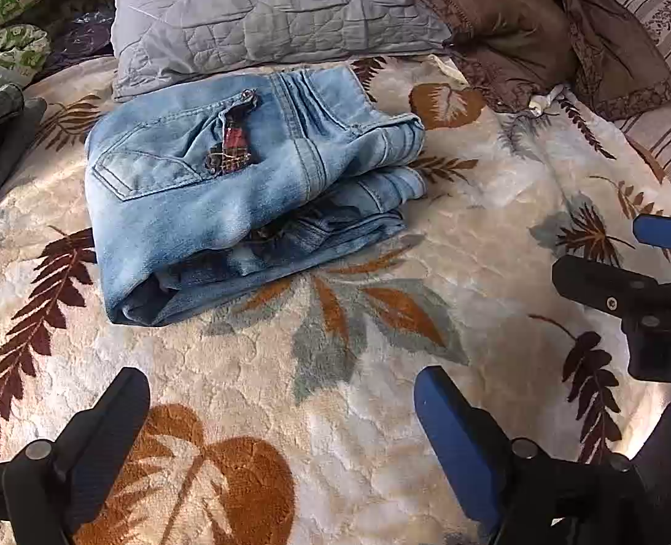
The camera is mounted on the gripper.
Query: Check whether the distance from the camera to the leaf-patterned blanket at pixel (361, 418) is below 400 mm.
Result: Yes.
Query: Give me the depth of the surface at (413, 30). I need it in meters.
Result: 0.473
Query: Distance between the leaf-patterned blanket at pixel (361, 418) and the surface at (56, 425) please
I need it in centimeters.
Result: 17.0
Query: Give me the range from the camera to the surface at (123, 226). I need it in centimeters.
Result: 18.3
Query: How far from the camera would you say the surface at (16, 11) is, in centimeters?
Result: 32.5
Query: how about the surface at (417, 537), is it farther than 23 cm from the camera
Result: No.
